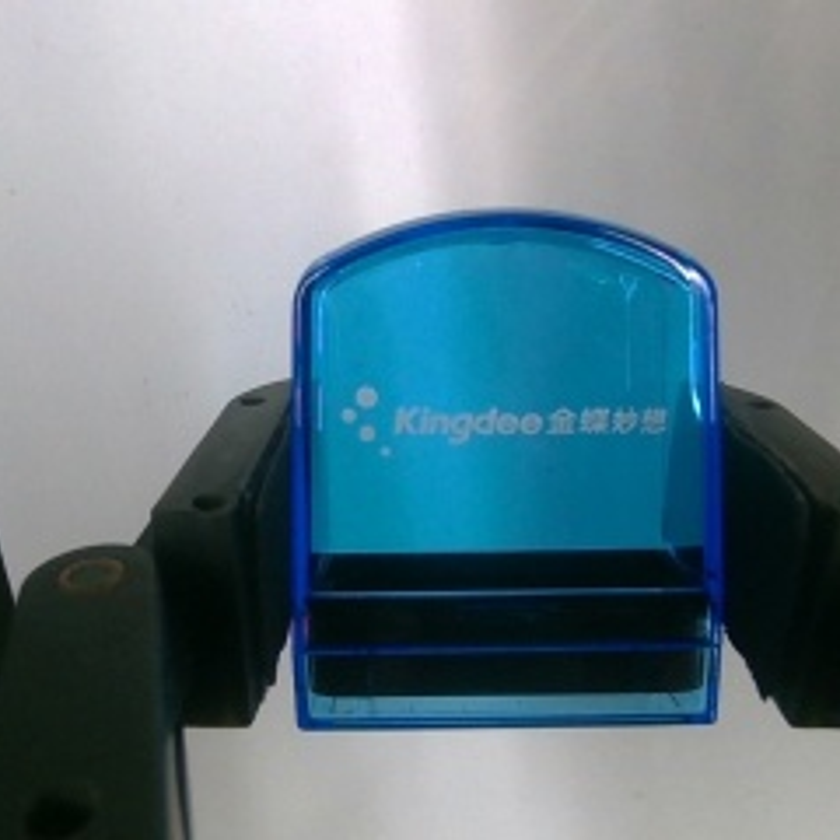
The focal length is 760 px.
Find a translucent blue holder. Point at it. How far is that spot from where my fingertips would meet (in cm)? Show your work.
Where the fingertips would meet: at (496, 464), depth ≈ 11.2 cm
Translucent blue holder: at (505, 453), depth ≈ 8.5 cm
Forward = object depth − fingertip depth = 8.5 − 11.2 = -2.7 cm
Right of the fingertips ≈ -0.1 cm
Down from the fingertips ≈ -0.3 cm
Total distance = √(forward² + right² + down²) = √((-2.7)² + (-0.1)² + (-0.3)²) = 2.7 cm
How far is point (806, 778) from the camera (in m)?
0.22
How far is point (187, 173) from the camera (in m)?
0.20
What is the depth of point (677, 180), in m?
0.20
